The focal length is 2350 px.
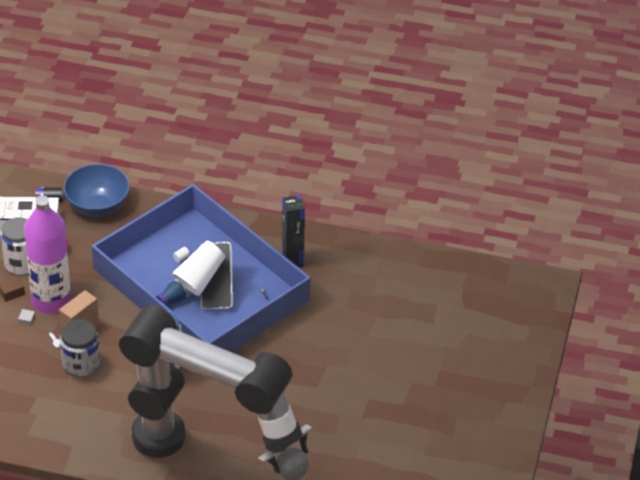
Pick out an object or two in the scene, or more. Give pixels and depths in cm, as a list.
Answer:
- bottle (47, 258): 509.5 cm
- battery (50, 193): 544.6 cm

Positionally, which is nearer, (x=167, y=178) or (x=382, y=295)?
(x=382, y=295)

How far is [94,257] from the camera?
528.5cm

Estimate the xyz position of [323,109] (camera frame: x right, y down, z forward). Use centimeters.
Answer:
(1.0, -38.8, 697.4)

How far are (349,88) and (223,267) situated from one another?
6.240ft

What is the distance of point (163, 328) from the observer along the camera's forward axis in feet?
15.517

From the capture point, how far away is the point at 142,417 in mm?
4913

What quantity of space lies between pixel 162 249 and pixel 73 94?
5.716 feet

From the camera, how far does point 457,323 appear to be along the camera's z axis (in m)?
5.221

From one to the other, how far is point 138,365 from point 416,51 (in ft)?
8.562

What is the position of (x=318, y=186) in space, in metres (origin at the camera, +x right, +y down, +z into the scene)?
(-0.004, -0.154, 6.743)

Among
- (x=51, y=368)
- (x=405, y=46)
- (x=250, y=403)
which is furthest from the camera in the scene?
(x=405, y=46)

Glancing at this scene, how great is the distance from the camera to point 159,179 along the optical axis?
6.752 m

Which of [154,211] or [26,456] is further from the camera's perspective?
[154,211]

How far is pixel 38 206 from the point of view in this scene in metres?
5.024

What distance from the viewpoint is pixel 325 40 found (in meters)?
7.195

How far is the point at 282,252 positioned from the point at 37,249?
0.587 metres

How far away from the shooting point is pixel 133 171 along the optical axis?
6773mm
